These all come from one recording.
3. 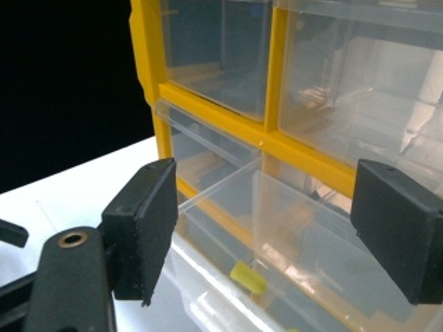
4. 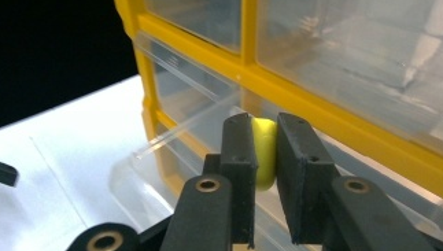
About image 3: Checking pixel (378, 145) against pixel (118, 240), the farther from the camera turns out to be pixel (378, 145).
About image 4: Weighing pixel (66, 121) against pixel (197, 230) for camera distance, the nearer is pixel (197, 230).
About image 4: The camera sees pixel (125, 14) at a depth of 0.248 m.
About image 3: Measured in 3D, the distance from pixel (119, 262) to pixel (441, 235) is 0.075 m.
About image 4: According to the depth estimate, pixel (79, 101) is 0.532 m from the camera.
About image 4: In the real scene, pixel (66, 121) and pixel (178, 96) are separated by 0.311 m, point to point.
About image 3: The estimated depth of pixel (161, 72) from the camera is 0.255 m.
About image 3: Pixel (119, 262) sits 0.072 m from the camera.
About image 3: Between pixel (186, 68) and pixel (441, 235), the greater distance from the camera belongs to pixel (186, 68).
